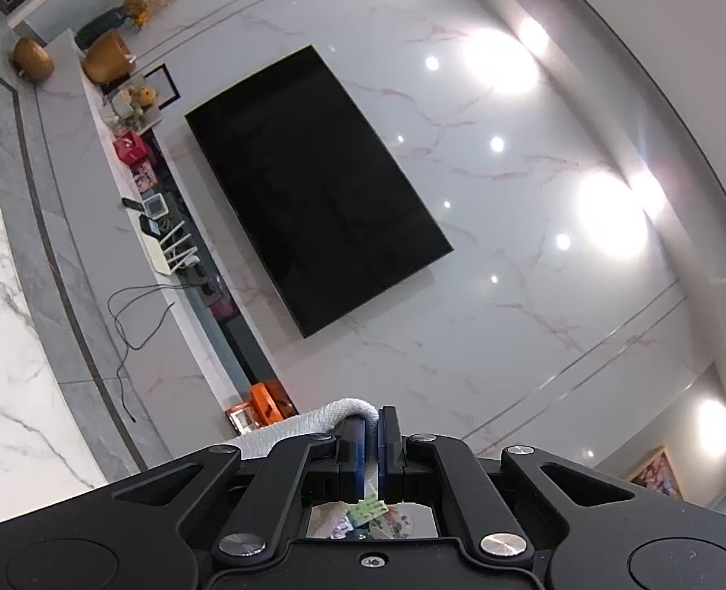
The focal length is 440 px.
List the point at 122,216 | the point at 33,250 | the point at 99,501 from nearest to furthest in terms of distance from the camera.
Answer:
the point at 99,501
the point at 33,250
the point at 122,216

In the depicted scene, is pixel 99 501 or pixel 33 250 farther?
pixel 33 250

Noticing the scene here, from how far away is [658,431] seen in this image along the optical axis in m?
1.86

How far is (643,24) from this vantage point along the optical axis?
5.165 feet

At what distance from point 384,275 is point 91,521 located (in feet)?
5.72

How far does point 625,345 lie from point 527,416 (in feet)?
2.00

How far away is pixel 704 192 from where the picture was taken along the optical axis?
172.4 cm

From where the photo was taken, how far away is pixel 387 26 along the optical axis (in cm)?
207.1

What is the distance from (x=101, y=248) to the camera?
1.64 m

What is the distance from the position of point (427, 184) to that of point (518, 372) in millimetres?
924

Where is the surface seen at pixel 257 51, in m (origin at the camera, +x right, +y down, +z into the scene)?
(-0.558, -1.284, 2.051)

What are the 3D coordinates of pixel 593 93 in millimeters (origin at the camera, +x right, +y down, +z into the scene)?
(1122, -1005, 1815)

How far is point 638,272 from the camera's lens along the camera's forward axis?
6.267 ft

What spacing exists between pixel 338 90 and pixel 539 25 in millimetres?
1106

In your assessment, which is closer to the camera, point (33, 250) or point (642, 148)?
point (33, 250)

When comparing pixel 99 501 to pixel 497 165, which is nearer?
pixel 99 501

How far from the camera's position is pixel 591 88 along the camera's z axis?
1809mm

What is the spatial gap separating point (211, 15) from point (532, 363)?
252.6cm

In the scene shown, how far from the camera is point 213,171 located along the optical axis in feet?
6.12

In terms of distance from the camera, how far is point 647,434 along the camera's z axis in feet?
6.09

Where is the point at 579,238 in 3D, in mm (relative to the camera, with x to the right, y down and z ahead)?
(1021, -273, 1924)

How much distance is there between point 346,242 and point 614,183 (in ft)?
4.59

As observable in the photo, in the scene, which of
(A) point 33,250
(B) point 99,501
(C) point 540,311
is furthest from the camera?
(C) point 540,311
